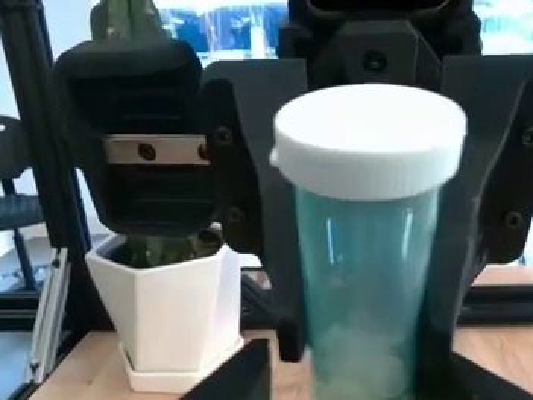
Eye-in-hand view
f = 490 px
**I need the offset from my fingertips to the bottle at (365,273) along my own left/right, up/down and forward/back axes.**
Shift 0.1 cm right, 2.6 cm up and 1.6 cm back.

